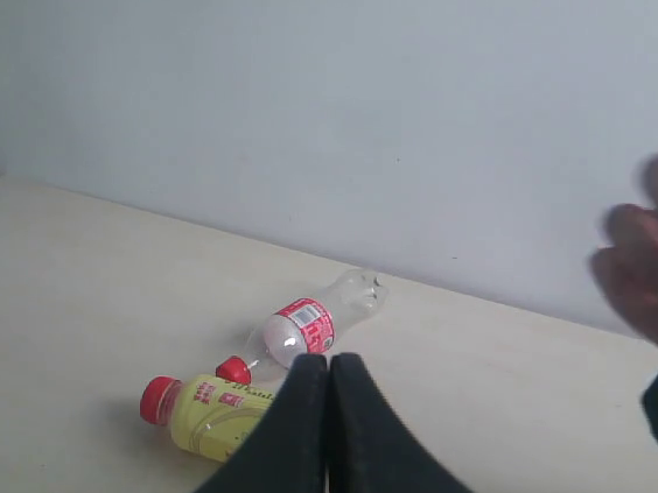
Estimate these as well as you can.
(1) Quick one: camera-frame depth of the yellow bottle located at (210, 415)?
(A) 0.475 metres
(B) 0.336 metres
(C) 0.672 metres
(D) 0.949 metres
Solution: (A) 0.475 metres
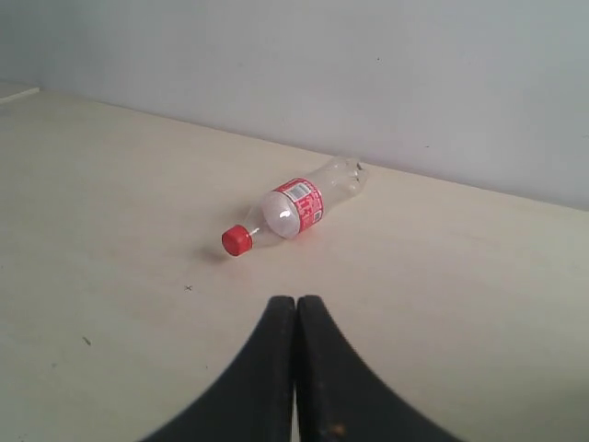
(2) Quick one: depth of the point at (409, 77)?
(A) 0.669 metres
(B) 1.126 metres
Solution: (A) 0.669 metres
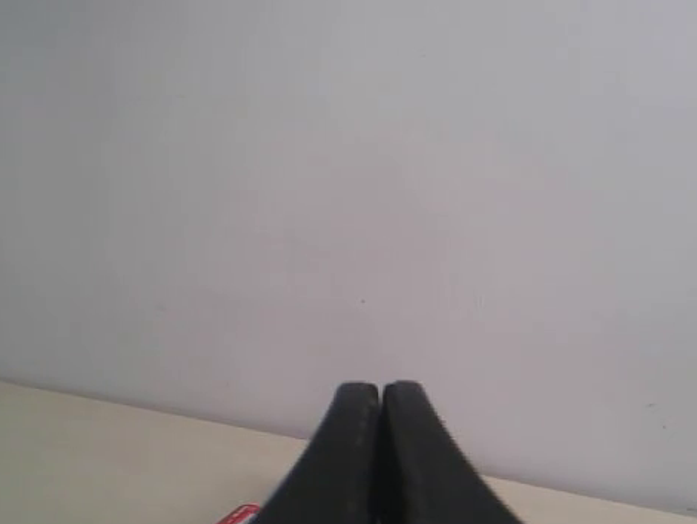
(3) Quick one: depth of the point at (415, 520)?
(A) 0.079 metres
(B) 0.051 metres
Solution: (A) 0.079 metres
